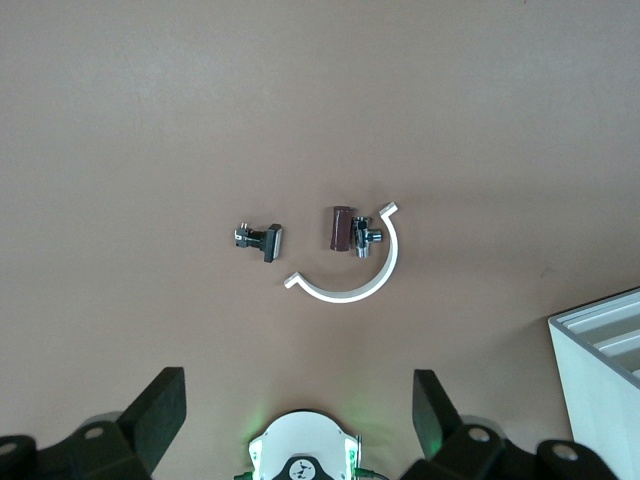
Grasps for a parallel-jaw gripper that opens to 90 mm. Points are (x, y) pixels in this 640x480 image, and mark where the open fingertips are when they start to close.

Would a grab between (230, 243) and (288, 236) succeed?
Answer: Yes

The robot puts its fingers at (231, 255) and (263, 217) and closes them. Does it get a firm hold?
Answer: Yes

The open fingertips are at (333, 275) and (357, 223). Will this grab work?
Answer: No

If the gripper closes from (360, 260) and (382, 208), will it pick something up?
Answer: No

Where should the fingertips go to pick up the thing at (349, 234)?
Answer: [[344, 255], [364, 208]]

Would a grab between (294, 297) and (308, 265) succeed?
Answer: No

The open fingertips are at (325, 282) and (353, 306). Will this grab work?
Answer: No

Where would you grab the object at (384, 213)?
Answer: [[364, 265], [386, 292]]

